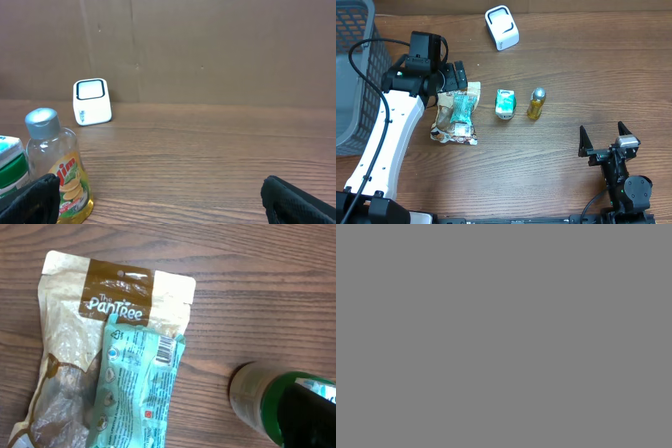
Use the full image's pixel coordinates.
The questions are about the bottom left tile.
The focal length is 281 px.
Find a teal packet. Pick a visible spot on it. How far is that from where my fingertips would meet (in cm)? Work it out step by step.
Where the fingertips would meet: at (126, 398), depth ~ 9.5 cm
Teal packet: at (136, 388), depth ~ 23.8 cm
Forward = object depth - fingertip depth = 23.8 - 9.5 = 14.3 cm
Right of the fingertips ~ 0.7 cm
Down from the fingertips ~ 4.2 cm
Total distance = sqrt(forward**2 + right**2 + down**2) = sqrt(14.3**2 + 0.7**2 + 4.2**2) = 14.9 cm
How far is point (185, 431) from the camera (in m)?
0.29
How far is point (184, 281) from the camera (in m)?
0.30
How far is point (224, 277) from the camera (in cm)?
30.8
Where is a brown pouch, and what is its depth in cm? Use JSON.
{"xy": [109, 303], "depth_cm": 27.3}
